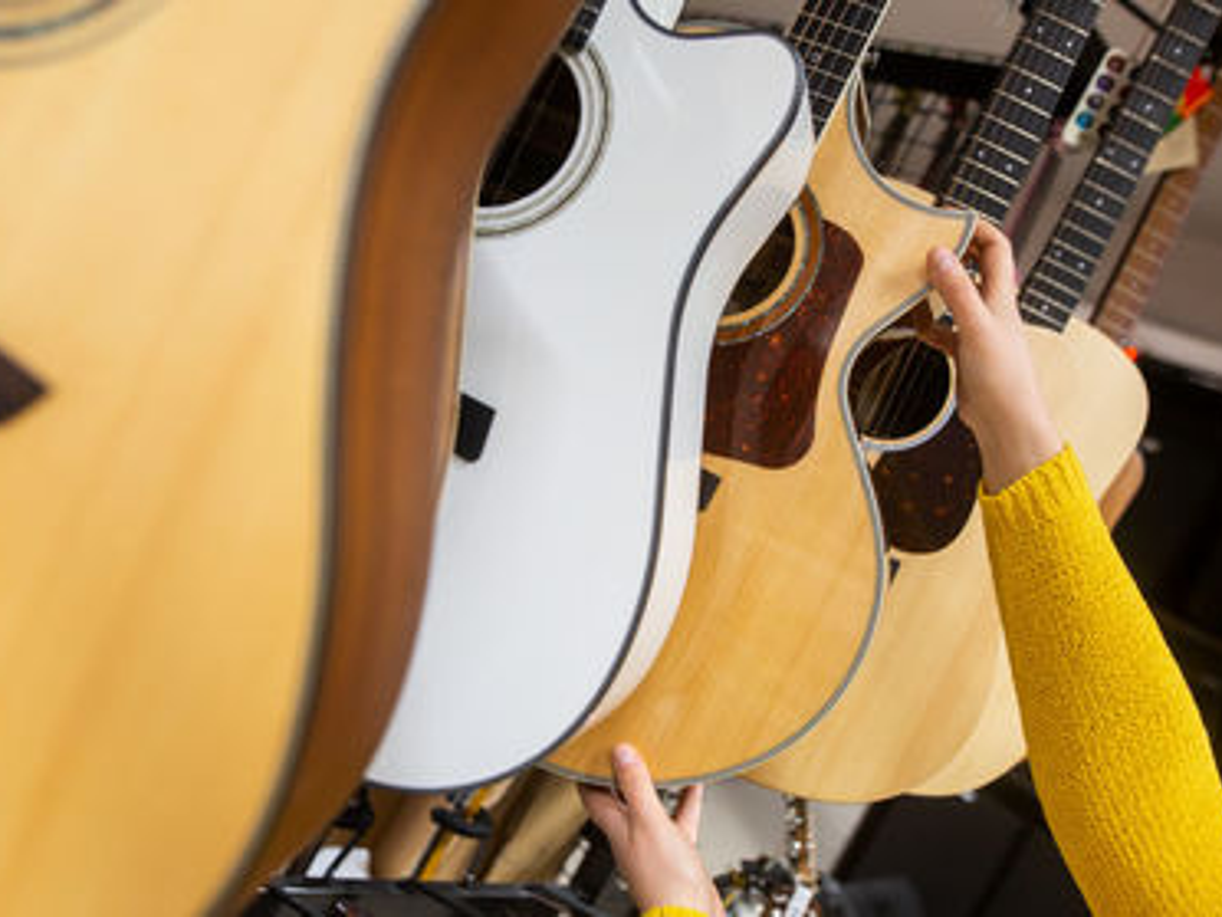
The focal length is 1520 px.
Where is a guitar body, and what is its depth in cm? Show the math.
Pixel: (786, 497)
Endpoints: (694, 780), (845, 103)
Span in pixels = sqrt((845 - 694)^2 + (780 - 103)^2) = 694 px
True span ≈ 42.4 cm
Depth = focal length * true span / span in pixels = 1520 * 42.4 / 694 = 92.9 cm
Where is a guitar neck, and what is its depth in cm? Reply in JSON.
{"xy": [1164, 221], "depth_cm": 164.6}
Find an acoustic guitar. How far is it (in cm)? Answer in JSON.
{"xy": [1121, 327], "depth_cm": 164.3}
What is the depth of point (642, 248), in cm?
78.5
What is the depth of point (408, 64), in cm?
55.6
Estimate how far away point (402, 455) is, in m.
0.556
